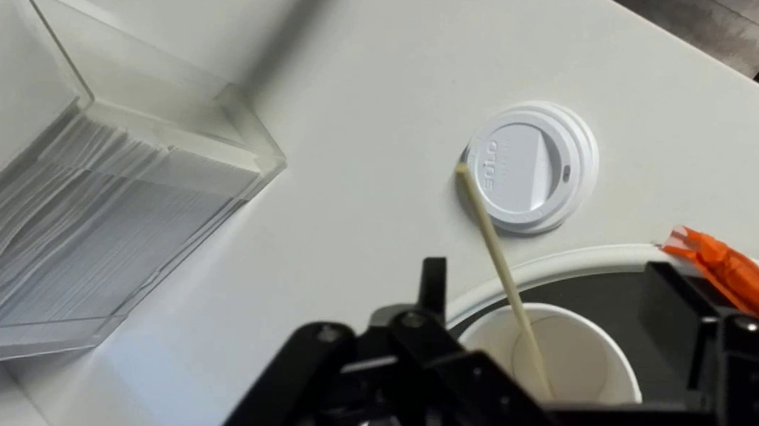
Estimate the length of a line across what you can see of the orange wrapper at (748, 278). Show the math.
True size: about 2.5 cm
Endpoints: (731, 301), (758, 267)
Size in pixels = sqrt((758 - 731)^2 + (301 - 267)^2) = 43 px
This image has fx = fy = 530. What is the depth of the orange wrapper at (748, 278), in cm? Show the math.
Depth = focal length * true size / size in pixels = 530 * 2.5 / 43 = 30.8 cm
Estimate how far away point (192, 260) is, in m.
0.460
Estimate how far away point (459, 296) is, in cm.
38.7
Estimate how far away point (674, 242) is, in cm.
32.4
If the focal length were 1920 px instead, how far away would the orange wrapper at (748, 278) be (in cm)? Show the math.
Depth = focal length * true size / size in pixels = 1920 * 2.5 / 43 = 111.6 cm
